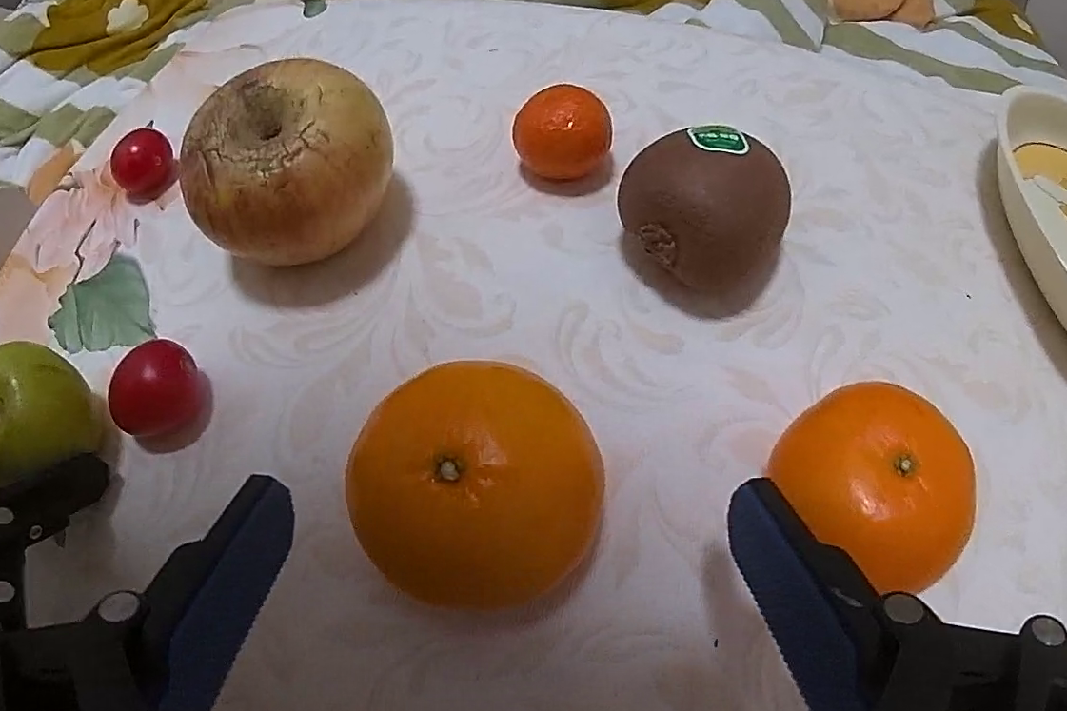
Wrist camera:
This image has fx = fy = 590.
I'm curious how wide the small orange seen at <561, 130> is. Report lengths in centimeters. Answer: 3.5
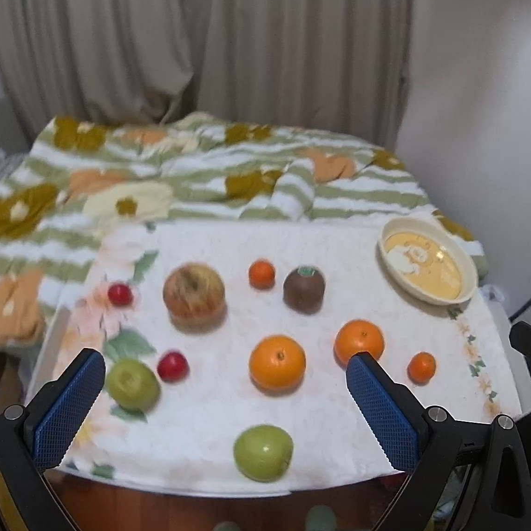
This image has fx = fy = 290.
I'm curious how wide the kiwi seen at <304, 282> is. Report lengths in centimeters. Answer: 5.2
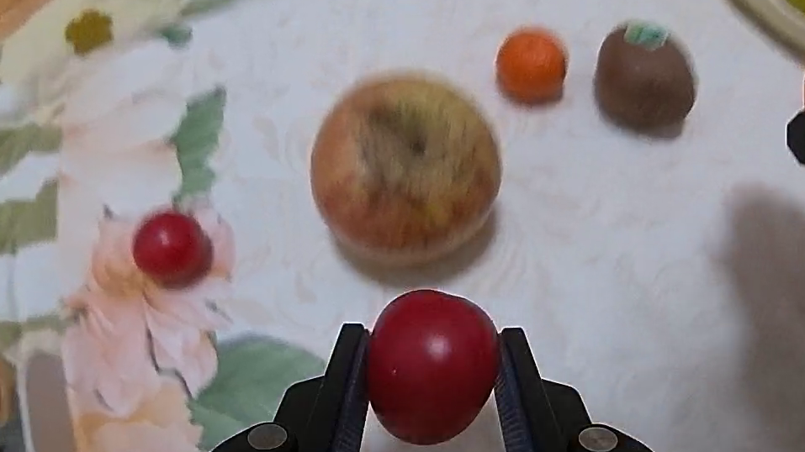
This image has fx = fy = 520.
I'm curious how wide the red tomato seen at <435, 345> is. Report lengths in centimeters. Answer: 2.8
